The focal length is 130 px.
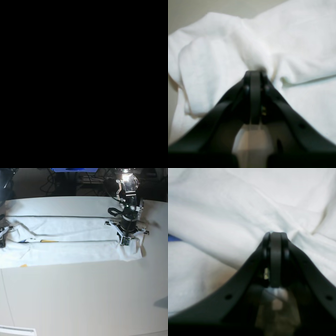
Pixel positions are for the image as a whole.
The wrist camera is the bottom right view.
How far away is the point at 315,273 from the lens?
67 millimetres

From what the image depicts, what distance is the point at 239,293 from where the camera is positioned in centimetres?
6.4

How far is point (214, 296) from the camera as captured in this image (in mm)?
63

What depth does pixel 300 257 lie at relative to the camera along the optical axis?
0.267ft

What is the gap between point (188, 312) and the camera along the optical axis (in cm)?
5.6

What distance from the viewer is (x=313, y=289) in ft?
0.187

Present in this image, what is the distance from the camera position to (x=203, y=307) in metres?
0.057

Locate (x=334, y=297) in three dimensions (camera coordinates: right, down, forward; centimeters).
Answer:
(3.7, 2.1, 5.1)

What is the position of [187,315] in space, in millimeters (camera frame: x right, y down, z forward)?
(-24, 24, 54)

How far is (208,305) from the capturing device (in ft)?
0.191

